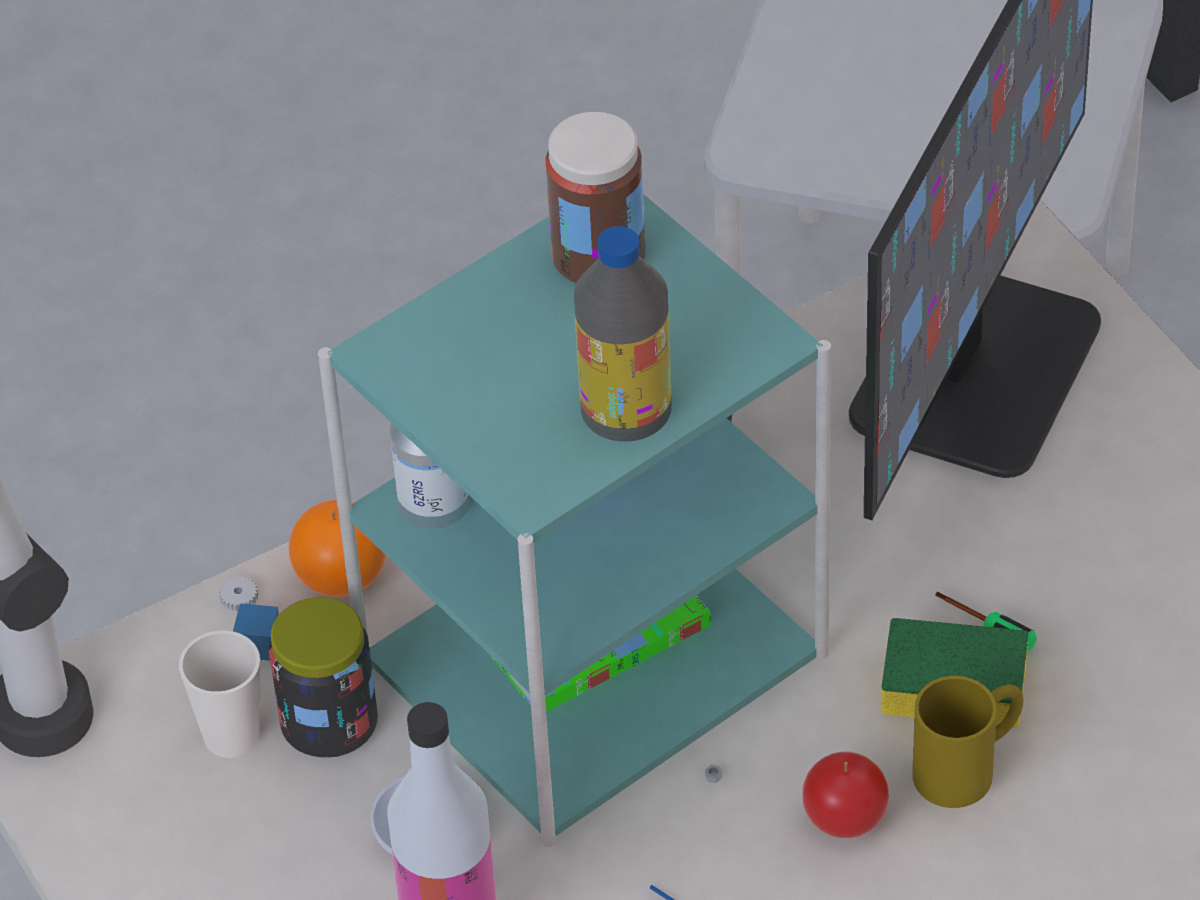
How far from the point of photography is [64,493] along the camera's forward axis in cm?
485.5

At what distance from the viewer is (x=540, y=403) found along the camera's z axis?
3.171m

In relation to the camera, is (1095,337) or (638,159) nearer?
(638,159)

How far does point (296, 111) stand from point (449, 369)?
2108 millimetres

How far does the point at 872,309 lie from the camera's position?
328.1 centimetres

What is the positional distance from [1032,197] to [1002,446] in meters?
0.229

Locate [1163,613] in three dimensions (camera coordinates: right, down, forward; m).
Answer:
(0.473, 0.137, 3.503)

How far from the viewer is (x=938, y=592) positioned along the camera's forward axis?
3.511 meters

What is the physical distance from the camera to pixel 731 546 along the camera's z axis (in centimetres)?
331.3

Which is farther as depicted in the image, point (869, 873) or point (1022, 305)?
point (1022, 305)

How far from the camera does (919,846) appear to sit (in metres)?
3.356

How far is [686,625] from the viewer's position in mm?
3478

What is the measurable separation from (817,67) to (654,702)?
134.1 cm

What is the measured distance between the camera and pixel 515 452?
3.140 meters

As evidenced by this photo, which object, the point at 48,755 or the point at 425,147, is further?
the point at 425,147

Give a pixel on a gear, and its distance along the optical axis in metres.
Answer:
(235, 588), 3.548 metres

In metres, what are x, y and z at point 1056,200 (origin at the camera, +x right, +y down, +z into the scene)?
(0.489, -0.267, 4.468)

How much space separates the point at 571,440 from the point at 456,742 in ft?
1.272

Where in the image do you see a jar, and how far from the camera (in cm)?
(592, 187), 316.3 cm
